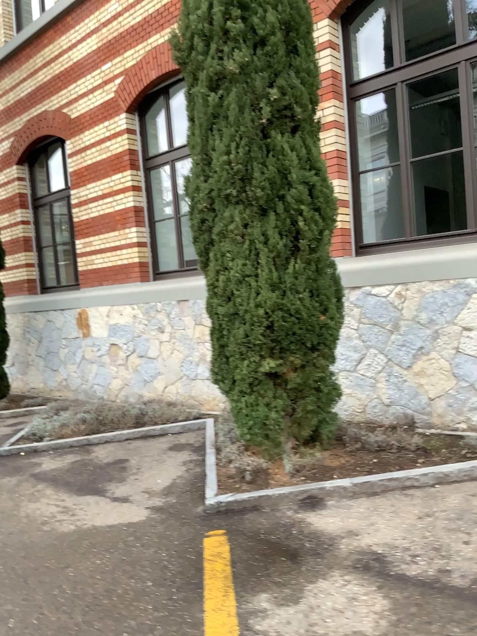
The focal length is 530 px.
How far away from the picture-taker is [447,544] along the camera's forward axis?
9.22 ft

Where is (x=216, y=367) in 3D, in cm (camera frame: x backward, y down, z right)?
(-412, 44, -17)

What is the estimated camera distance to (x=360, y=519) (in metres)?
3.22

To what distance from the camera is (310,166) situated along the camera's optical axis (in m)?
3.80

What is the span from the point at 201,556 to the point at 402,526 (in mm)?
1170

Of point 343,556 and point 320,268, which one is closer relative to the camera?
point 343,556

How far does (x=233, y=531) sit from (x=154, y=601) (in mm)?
760

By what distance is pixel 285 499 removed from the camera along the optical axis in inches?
142

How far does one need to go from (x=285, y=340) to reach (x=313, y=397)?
540mm

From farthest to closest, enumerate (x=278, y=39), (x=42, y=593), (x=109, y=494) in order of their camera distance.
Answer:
(x=109, y=494), (x=278, y=39), (x=42, y=593)

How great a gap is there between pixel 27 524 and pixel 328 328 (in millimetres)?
2563

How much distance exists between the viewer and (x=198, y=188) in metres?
3.89

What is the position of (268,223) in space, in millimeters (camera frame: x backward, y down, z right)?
(-3703, -612, 216)

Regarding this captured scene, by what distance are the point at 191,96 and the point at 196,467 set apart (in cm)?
294

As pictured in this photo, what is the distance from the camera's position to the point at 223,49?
359cm

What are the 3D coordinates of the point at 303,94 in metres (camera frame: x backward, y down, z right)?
(-3.75, -1.54, 0.47)

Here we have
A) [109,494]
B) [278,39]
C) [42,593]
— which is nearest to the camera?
[42,593]

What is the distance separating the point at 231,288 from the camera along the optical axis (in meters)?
3.82

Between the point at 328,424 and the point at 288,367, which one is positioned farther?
the point at 328,424

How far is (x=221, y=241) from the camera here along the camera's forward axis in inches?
151

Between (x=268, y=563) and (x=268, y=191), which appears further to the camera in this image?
(x=268, y=191)

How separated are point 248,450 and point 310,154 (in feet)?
7.44

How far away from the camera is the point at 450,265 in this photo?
448 centimetres
